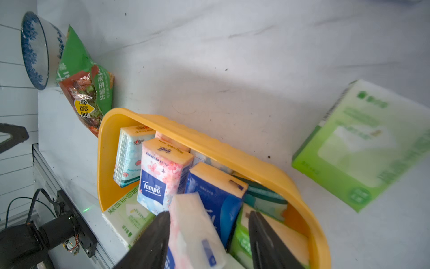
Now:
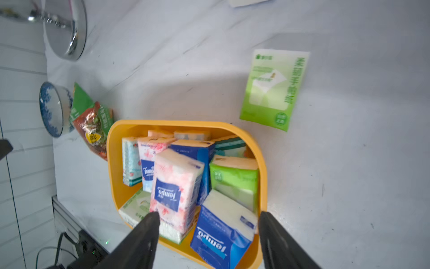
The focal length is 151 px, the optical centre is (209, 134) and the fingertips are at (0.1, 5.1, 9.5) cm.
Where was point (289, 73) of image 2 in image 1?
[406, 142]
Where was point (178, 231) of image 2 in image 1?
out of view
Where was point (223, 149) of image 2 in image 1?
[254, 196]
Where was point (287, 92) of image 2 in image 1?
[389, 166]
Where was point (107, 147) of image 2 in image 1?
[99, 131]
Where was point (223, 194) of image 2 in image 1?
[242, 265]
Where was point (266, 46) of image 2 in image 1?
[371, 77]
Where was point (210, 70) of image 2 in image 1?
[263, 76]
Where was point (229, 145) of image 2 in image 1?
[264, 195]
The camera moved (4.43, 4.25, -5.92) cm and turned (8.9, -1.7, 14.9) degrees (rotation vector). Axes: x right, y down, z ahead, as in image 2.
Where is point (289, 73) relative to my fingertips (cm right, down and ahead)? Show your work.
Match in image 1: (406, 142)
Lens distortion: small
With the camera's turn undone = (406, 142) rotated by (-8.9, 1.7, -14.9) degrees = (416, 113)
Parallax in x = 416 − 289 = 127 px
Pixels from centre = 416 − 209 = 207 px
Depth = (focal length × move right − pixels from centre × move ahead) ÷ parallax = (151 × 4.43 − 207 × (-5.92)) ÷ 127 = (668.93 − (-1225.44)) ÷ 127 = 1894.37 ÷ 127 = 14.9 cm
Right of the camera ≈ 7.8 cm
Down from the camera ≈ -5.6 cm
From the fingertips = (right, down, depth) − fingertips = (7.8, -5.6, 14.9) − (0.1, 5.1, 9.5) = (7.7, -10.7, 5.4) cm
Would closing now pinch that exact spot? no
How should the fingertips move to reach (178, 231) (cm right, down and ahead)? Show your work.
Match in image 1: out of view, so can't triangulate
Depth by eye ≈ 16.5 cm
Right of the camera ≈ -3.4 cm
Down from the camera ≈ 9.8 cm
From the fingertips = (right, down, depth) − fingertips = (-3.4, 9.8, 16.5) − (0.1, 5.1, 9.5) = (-3.5, 4.7, 7.0) cm
Would closing now pinch that exact spot? no
